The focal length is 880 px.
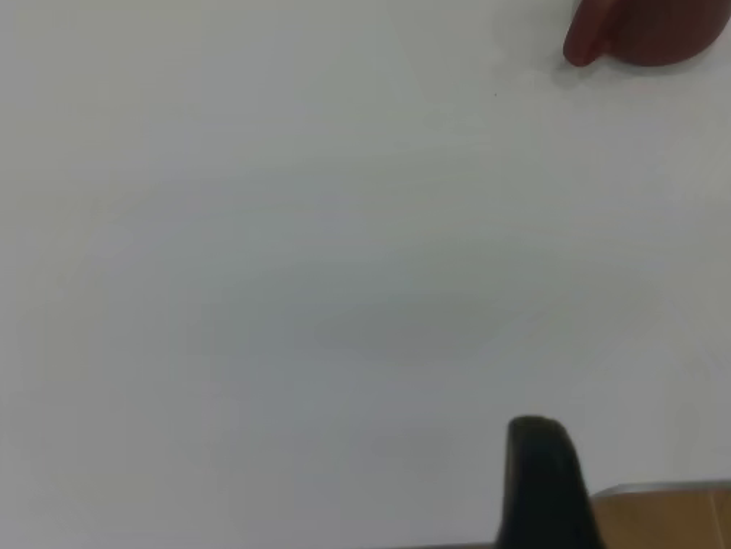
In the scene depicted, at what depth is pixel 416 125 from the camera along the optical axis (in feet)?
1.861

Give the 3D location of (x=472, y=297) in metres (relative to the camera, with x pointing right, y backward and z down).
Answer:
(0.062, -0.513, 0.014)

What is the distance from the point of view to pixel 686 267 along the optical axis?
1.685 ft

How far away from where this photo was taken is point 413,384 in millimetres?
493

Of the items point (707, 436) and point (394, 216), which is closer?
point (707, 436)

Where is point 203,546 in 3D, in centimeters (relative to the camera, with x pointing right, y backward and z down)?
(-8.3, -46.3, 14.1)

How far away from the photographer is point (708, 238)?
0.520 metres

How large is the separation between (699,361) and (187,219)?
0.311 m

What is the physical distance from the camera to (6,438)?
494 millimetres

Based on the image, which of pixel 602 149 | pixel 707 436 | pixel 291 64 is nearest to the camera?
pixel 707 436

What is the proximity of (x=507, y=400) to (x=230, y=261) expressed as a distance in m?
0.183

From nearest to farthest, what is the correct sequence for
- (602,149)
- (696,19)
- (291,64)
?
(696,19) → (602,149) → (291,64)

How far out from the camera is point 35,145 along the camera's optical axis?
1.892 ft

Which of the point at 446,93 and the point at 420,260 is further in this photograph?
the point at 446,93

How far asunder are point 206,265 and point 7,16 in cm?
24.6

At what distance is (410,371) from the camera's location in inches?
19.55

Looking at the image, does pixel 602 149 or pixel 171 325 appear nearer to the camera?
pixel 171 325

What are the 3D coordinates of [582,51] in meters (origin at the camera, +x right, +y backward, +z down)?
(0.133, -0.542, -0.137)

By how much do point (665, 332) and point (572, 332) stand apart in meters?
0.052

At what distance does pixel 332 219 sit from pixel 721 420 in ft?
0.817

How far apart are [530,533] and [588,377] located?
0.401 meters

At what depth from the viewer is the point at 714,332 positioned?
1.625 feet

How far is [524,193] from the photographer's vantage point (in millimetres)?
541
